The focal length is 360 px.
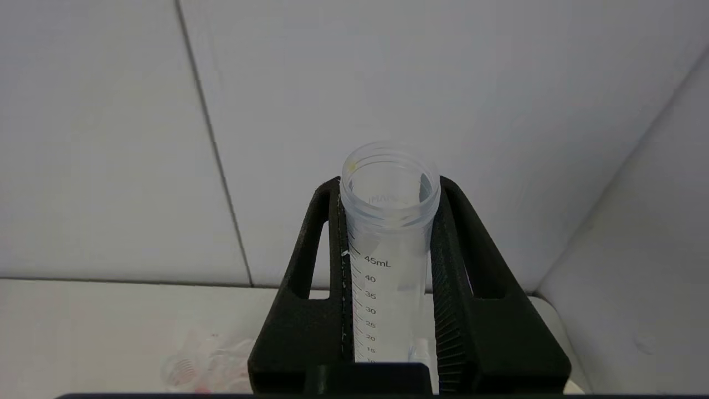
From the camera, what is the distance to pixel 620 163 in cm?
34.9

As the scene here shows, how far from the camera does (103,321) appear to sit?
428 millimetres

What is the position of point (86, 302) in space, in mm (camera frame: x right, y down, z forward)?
(-337, 122, 445)

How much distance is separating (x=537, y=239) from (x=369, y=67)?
0.292 metres

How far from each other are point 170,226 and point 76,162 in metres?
0.109

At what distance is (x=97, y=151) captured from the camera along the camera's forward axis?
0.332m

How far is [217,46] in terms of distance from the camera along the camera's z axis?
10.46 inches

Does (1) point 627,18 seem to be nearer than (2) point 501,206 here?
Yes

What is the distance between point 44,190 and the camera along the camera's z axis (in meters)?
0.366

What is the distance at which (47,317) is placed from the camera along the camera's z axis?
1.408 feet

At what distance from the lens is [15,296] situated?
1.463 feet

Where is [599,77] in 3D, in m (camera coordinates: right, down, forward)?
(0.195, -0.102, 0.288)

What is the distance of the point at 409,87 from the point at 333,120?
6.9 centimetres

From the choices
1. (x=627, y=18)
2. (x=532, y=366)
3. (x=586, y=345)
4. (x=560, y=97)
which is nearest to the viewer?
(x=532, y=366)

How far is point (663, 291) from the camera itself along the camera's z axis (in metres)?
0.318

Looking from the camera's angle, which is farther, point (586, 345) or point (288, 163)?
point (586, 345)

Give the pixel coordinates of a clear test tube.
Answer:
(388, 266)

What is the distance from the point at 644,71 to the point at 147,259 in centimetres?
54.8
